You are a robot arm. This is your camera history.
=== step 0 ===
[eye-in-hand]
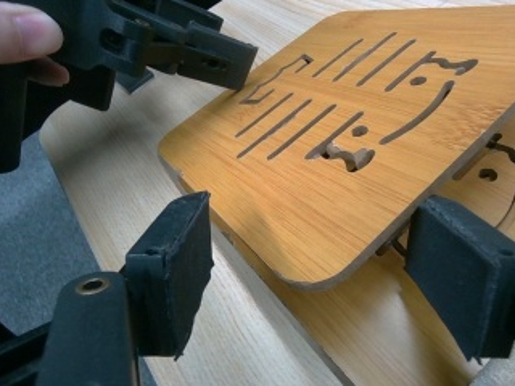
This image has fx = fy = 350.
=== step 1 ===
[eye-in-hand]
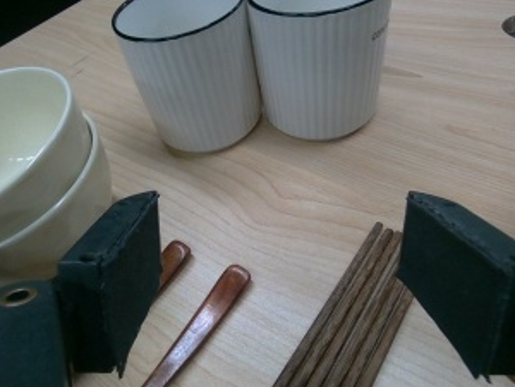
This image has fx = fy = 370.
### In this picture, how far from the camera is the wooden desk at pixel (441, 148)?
251 millimeters.

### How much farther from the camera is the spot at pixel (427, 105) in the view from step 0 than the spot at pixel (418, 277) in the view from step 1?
24 millimeters.

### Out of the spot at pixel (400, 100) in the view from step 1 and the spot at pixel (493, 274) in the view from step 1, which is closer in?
The spot at pixel (493, 274) in the view from step 1.

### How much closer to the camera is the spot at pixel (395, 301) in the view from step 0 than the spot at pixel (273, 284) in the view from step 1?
96 millimeters.

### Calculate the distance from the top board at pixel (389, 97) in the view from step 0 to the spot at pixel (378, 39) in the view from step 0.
51 millimeters.

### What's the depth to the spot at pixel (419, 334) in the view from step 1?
178 millimeters.

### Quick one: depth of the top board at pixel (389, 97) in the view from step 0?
127 millimeters.

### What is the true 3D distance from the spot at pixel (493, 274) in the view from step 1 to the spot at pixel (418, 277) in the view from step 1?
25 millimeters.

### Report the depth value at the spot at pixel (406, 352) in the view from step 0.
101 millimeters.

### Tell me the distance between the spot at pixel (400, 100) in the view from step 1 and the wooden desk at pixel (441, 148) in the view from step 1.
57 millimeters.

